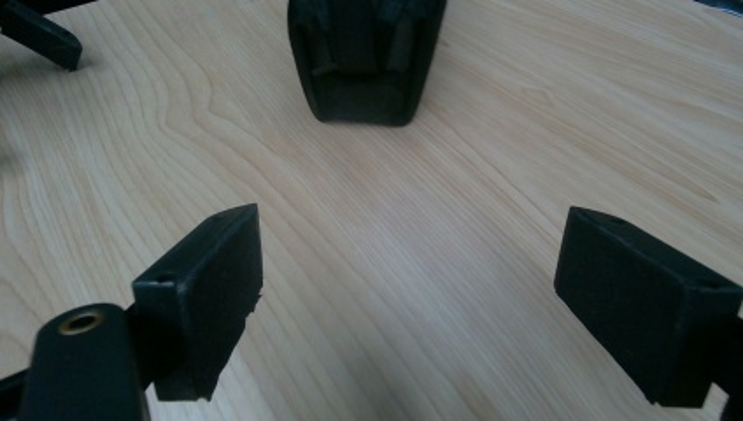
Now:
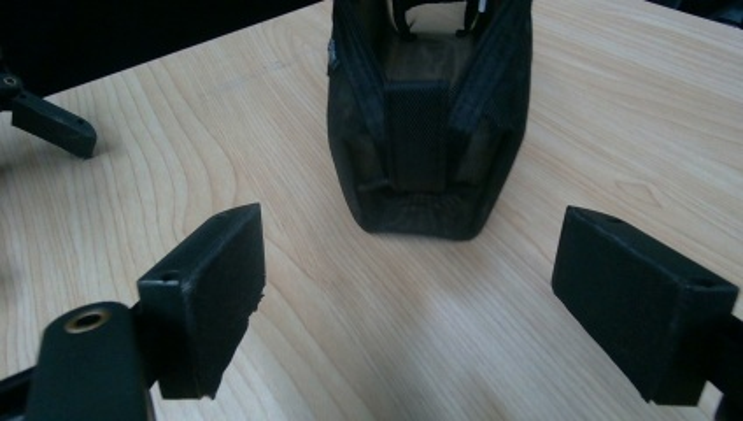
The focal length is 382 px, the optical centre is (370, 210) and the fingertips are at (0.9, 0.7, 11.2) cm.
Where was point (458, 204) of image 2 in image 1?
[392, 92]
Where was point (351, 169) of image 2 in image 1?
[305, 54]
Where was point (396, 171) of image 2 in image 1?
[340, 53]
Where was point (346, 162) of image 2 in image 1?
[301, 48]
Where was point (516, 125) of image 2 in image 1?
[430, 14]
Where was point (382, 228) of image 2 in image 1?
[333, 117]
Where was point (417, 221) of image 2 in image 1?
[361, 108]
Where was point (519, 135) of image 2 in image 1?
[435, 28]
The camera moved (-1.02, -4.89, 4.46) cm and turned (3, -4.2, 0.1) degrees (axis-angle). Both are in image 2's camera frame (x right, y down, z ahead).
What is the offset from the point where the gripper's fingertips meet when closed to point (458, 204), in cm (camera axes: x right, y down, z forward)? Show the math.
Same point in image 1: (392, 92)
Lens distortion: small
Without the rotation = (392, 92) rotated by (-3, 4.2, -0.1) degrees = (420, 113)
Disparity in y = 113 - 204 = -91 px
Pixels from centre = 113 - 210 = -97 px
Depth = (focal length * move down - pixels from centre * move ahead) / disparity = (382 * (-4.89) - (-97) * 4.46) / (-91) = (-1867.98 - (-432.62)) / (-91) = -1435.36 / (-91) = 15.8 cm
Right of the camera = (x - centre x) * depth / focal length = (458 - 370) * 15.8 / 382 = 3.6 cm
Down from the camera = (y - centre y) * depth / focal length = (204 - 210) * 15.8 / 382 = -0.2 cm
From the fingertips = (right, down, depth) - fingertips = (3.6, -0.2, 15.8) - (0.9, 0.7, 11.2) = (2.7, -0.9, 4.6) cm
Between the fingers? no
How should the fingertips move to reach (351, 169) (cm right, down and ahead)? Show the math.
Same point in image 1: (305, 54)
Lens distortion: small
Without the rotation = (305, 54) rotated by (-3, 4.2, -0.1) degrees = (334, 78)
Disparity in y = 78 - 169 = -91 px
Pixels from centre = 78 - 210 = -132 px
Depth = (focal length * move down - pixels from centre * move ahead) / disparity = (382 * (-4.89) - (-132) * 4.46) / (-91) = (-1867.98 - (-588.72)) / (-91) = -1279.26 / (-91) = 14.1 cm
Right of the camera = (x - centre x) * depth / focal length = (351 - 370) * 14.1 / 382 = -0.7 cm
Down from the camera = (y - centre y) * depth / focal length = (169 - 210) * 14.1 / 382 = -1.5 cm
From the fingertips = (right, down, depth) - fingertips = (-0.7, -1.5, 14.1) - (0.9, 0.7, 11.2) = (-1.6, -2.2, 2.9) cm
Between the fingers? no
